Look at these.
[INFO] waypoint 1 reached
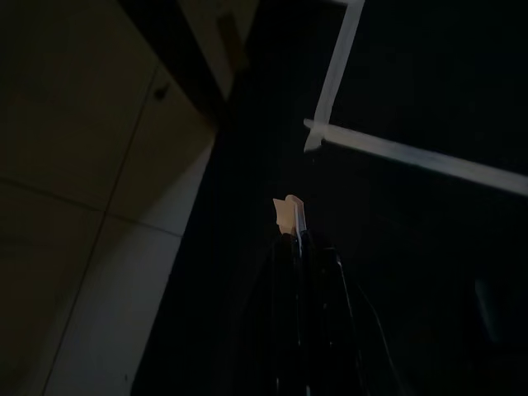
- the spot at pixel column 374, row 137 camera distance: 68.4 centimetres
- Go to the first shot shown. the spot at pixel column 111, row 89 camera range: 77.8 centimetres
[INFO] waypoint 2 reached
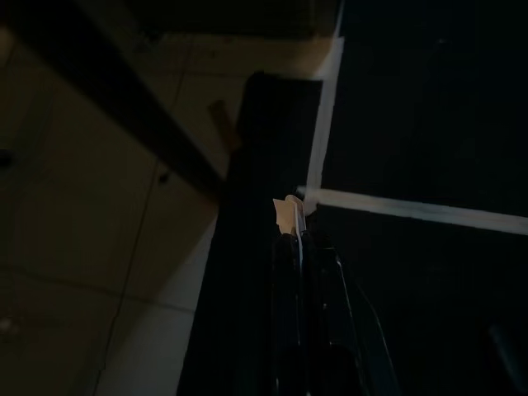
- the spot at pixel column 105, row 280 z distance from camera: 79.8 centimetres
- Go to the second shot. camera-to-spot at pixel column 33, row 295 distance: 82.4 centimetres
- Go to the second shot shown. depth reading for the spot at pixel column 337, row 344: 6.4 centimetres
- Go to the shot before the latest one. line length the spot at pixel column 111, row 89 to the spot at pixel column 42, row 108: 18.7 centimetres
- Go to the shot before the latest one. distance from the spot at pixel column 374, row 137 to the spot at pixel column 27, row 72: 83.8 centimetres
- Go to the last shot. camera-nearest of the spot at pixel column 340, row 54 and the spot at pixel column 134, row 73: the spot at pixel column 134, row 73
